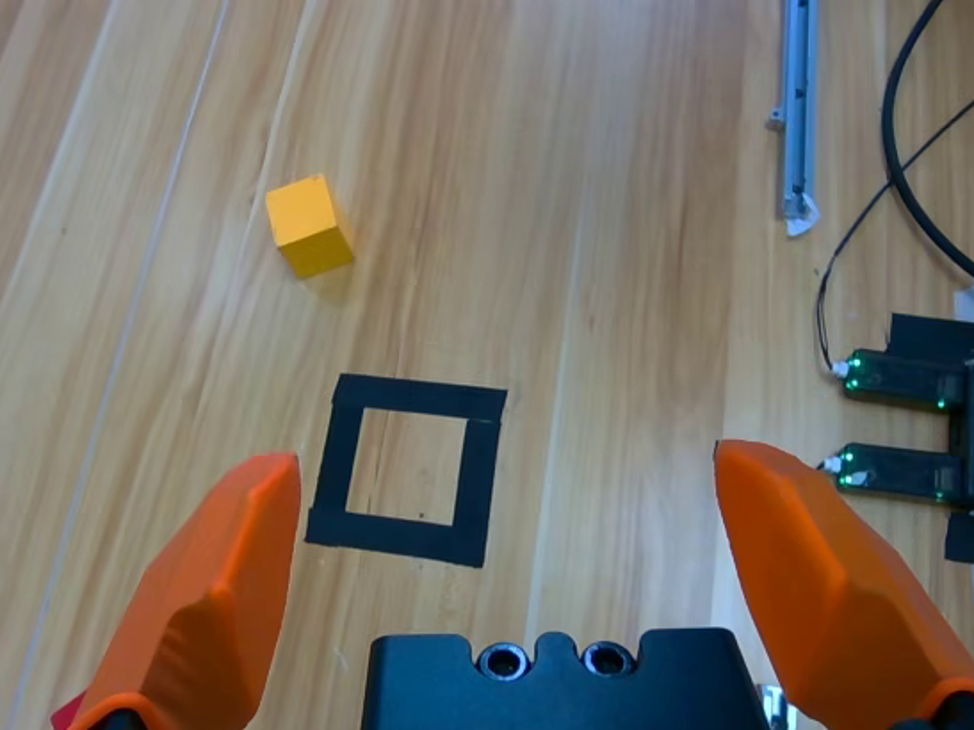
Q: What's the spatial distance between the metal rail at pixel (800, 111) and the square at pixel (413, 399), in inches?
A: 11.2 inches
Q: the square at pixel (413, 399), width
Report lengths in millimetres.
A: 100 millimetres
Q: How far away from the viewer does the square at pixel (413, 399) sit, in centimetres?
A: 41.0 centimetres
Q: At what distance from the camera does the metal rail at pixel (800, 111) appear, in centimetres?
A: 40.9 centimetres
